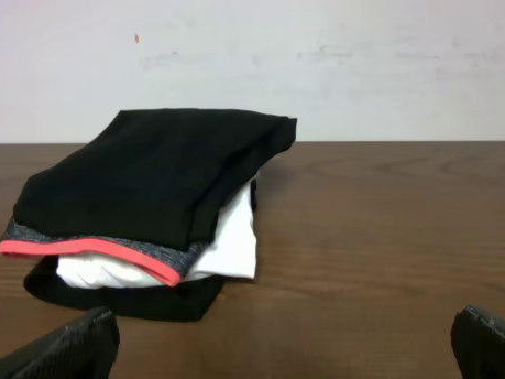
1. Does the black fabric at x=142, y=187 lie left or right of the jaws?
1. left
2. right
1
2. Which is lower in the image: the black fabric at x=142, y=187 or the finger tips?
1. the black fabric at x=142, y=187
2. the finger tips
2
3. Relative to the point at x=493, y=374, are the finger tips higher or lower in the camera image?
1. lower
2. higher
2
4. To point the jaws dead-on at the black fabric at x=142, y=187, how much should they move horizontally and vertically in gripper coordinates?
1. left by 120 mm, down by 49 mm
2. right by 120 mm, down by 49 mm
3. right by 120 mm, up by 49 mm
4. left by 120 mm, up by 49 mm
1
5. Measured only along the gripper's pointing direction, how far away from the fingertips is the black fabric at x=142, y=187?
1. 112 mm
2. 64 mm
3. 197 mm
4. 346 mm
3
